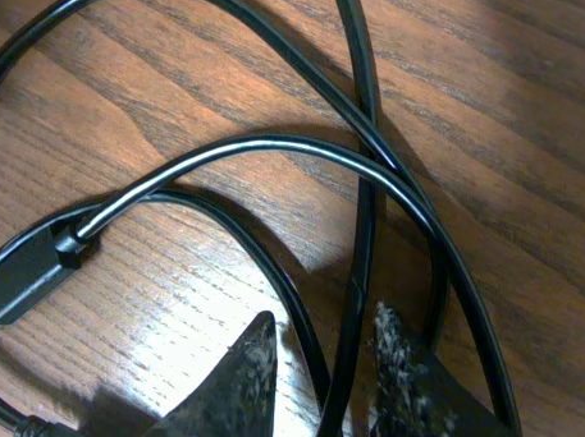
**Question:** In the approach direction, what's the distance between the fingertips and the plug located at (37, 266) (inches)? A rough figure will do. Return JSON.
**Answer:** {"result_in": 1}

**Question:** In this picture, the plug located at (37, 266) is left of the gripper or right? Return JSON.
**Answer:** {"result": "left"}

